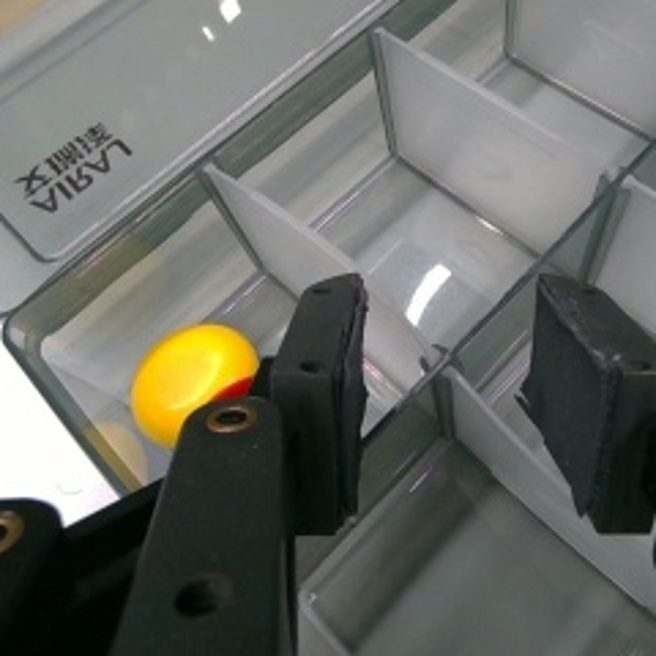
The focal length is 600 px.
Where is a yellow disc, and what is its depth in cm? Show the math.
Pixel: (198, 367)
Opposite edges: (135, 416), (243, 337)
Apparent size = √((243 − 135)² + (416 − 337)²) = 134 px
Actual size ≈ 2.8 cm
Depth = focal length × actual size / apparent size = 600 × 2.8 / 134 = 12.5 cm
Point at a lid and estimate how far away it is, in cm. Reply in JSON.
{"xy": [25, 110], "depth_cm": 18.9}
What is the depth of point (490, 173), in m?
0.14
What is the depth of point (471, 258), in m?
0.15
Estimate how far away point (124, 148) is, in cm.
17.9
